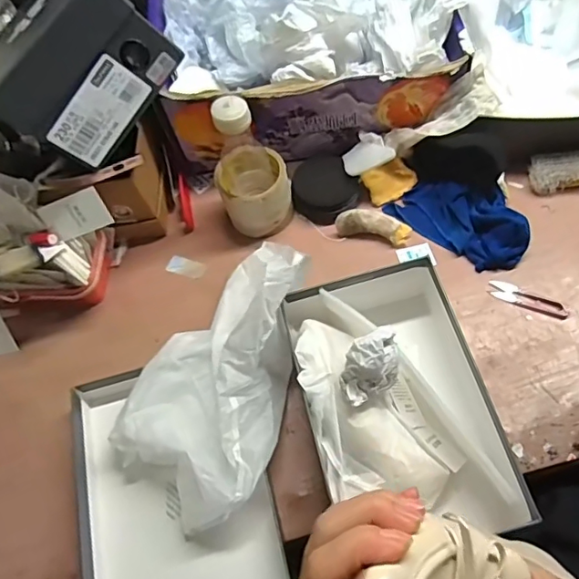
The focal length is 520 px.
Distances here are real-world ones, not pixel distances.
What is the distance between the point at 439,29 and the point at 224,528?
644mm

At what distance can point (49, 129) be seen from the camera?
56.1 centimetres

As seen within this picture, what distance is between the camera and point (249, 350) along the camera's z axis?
1.778ft

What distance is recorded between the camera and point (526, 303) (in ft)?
2.04

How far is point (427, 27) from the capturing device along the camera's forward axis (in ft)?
2.08

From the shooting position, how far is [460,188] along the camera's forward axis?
0.67m

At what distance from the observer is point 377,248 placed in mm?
693

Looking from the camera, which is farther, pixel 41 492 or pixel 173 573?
pixel 41 492

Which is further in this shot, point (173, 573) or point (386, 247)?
point (386, 247)

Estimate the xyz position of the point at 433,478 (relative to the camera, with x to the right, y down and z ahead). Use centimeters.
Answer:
(14.4, 18.7, 49.1)

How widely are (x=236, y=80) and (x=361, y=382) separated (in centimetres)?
43.0

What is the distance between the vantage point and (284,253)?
661 mm

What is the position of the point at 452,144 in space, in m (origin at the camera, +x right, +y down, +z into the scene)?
(0.210, -0.183, 0.643)

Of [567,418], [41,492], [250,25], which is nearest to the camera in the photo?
[567,418]

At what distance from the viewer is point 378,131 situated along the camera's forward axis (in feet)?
2.38

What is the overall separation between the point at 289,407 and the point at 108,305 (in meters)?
0.27

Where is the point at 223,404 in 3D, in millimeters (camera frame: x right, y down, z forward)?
(-61, 117, 541)

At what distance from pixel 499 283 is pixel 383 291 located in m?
0.15

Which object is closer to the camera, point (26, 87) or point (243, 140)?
point (26, 87)

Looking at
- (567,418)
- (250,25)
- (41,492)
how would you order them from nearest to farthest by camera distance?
(567,418) → (41,492) → (250,25)

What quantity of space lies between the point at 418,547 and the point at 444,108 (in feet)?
1.99

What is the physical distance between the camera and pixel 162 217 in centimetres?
75.4

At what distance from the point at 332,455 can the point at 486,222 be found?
0.36 m
